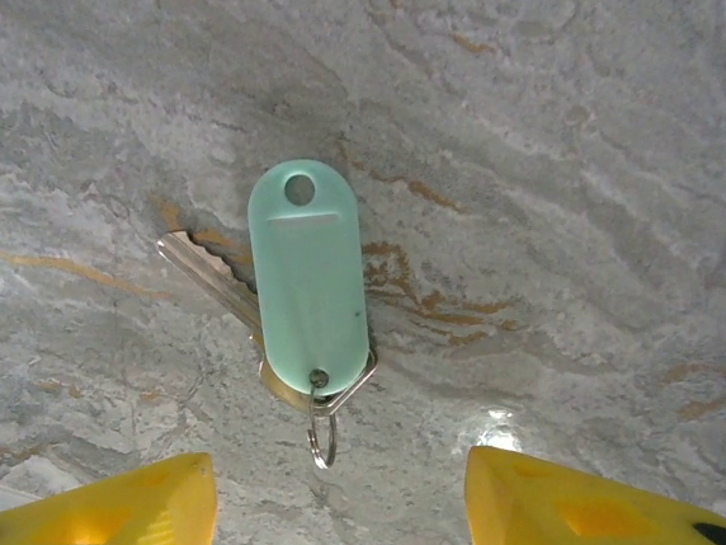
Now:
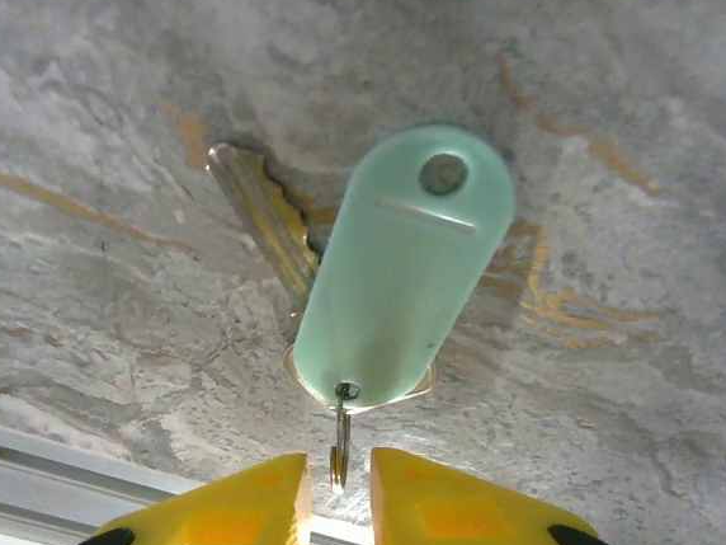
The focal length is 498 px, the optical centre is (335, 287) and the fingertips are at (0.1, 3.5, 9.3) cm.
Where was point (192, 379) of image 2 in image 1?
[178, 417]
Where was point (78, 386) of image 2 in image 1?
[91, 438]
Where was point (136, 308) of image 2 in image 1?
[136, 352]
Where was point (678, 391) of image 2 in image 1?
[560, 376]
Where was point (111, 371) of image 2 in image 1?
[117, 418]
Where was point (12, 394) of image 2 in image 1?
[39, 454]
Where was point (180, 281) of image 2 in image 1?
[166, 324]
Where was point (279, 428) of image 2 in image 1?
[252, 463]
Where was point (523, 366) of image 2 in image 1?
[428, 368]
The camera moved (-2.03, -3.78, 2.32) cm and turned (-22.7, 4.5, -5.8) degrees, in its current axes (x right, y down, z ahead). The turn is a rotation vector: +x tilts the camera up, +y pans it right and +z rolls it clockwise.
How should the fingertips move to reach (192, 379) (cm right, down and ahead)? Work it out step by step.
In image 1: (178, 417)
Lens distortion: small
With the camera's turn undone = (178, 417) rotated by (22.7, -4.5, 5.8) degrees = (134, 199)
Disparity in y = 199 − 379 = -180 px
Pixels from centre = 199 − 287 = -88 px
Depth = (focal length × move down − pixels from centre × move ahead) / disparity = (498 × (-3.78) − (-88) × 2.32) / (-180) = (-1882.44 − (-204.16)) / (-180) = -1678.28 / (-180) = 9.3 cm
Right of the camera = (x − centre x) × depth / focal length = (192 − 335) × 9.3 / 498 = -2.7 cm
Down from the camera = (y − centre y) × depth / focal length = (379 − 287) × 9.3 / 498 = 1.7 cm
From the fingertips = (right, down, depth) − fingertips = (-2.7, 1.7, 9.3) − (0.1, 3.5, 9.3) = (-2.8, -1.8, 0.0) cm
Between the fingers? maybe
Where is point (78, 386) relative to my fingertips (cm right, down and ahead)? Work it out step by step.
In image 1: (91, 438)
Lens distortion: small
With the camera's turn undone = (91, 438) rotated by (22.7, -4.5, 5.8) degrees = (44, 211)
Disparity in y = 211 − 386 = -175 px
Pixels from centre = 211 − 287 = -76 px
Depth = (focal length × move down − pixels from centre × move ahead) / disparity = (498 × (-3.78) − (-76) × 2.32) / (-175) = (-1882.44 − (-176.32)) / (-175) = -1706.12 / (-175) = 9.7 cm
Right of the camera = (x − centre x) × depth / focal length = (78 − 335) × 9.7 / 498 = -5.0 cm
Down from the camera = (y − centre y) × depth / focal length = (386 − 287) × 9.7 / 498 = 1.9 cm
From the fingertips = (right, down, depth) − fingertips = (-5.0, 1.9, 9.7) − (0.1, 3.5, 9.3) = (-5.1, -1.6, 0.4) cm
Between the fingers? no
